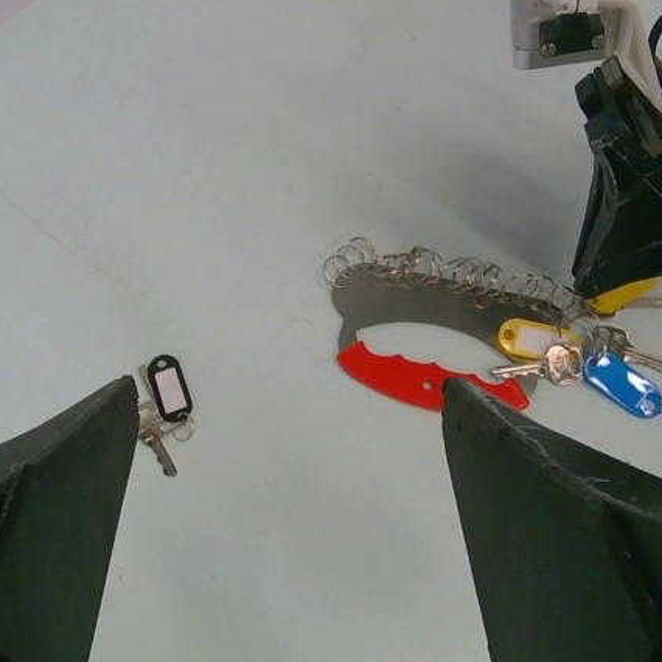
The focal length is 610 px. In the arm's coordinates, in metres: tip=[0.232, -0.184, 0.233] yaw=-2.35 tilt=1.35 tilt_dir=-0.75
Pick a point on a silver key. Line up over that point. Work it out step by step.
Silver key: pixel (560, 365)
Where the gripper would land: (351, 525)
Gap right in the image ≈ 0.131 m
Gap up in the image ≈ 0.088 m
Image right, in the arm's axes = (cos(yaw), sin(yaw)) = (cos(-2.35), sin(-2.35)) = (-0.703, -0.711)
Image up, in the arm's axes = (-sin(yaw), cos(yaw)) = (0.711, -0.703)
Move = gap right · image right + gap up · image up = 0.131 · (-0.703, -0.711) + 0.088 · (0.711, -0.703) = (-0.030, -0.155) m
Target = tip + move = (0.232, -0.184) + (-0.030, -0.155) = (0.202, -0.339) m
Length of the move = √((-0.030)² + (-0.155)²) = 0.158 m
Lined up before moving (within 0.02 m)? 0.158 ≥ 0.02, so no
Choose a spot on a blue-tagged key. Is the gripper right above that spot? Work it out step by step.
Blue-tagged key: pixel (608, 373)
Where the gripper would land: (351, 525)
Gap right in the image ≈ 0.157 m
Gap up in the image ≈ 0.080 m
Image right, in the arm's axes = (cos(yaw), sin(yaw)) = (cos(-2.35), sin(-2.35)) = (-0.703, -0.711)
Image up, in the arm's axes = (-sin(yaw), cos(yaw)) = (0.711, -0.703)
Move = gap right · image right + gap up · image up = 0.157 · (-0.703, -0.711) + 0.080 · (0.711, -0.703) = (-0.053, -0.168) m
Target = tip + move = (0.232, -0.184) + (-0.053, -0.168) = (0.179, -0.352) m
Length of the move = √((-0.053)² + (-0.168)²) = 0.176 m
Lined up (within 0.02 m)? 0.176 ≥ 0.02, so no
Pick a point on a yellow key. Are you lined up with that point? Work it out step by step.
Yellow key: pixel (619, 299)
Where the gripper would land: (351, 525)
Gap right in the image ≈ 0.173 m
Gap up in the image ≈ 0.127 m
Image right, in the arm's axes = (cos(yaw), sin(yaw)) = (cos(-2.35), sin(-2.35)) = (-0.703, -0.711)
Image up, in the arm's axes = (-sin(yaw), cos(yaw)) = (0.711, -0.703)
Move = gap right · image right + gap up · image up = 0.173 · (-0.703, -0.711) + 0.127 · (0.711, -0.703) = (-0.031, -0.212) m
Target = tip + move = (0.232, -0.184) + (-0.031, -0.212) = (0.201, -0.396) m
Length of the move = √((-0.031)² + (-0.212)²) = 0.214 m
Lined up (within 0.02 m)? 0.214 ≥ 0.02, so no
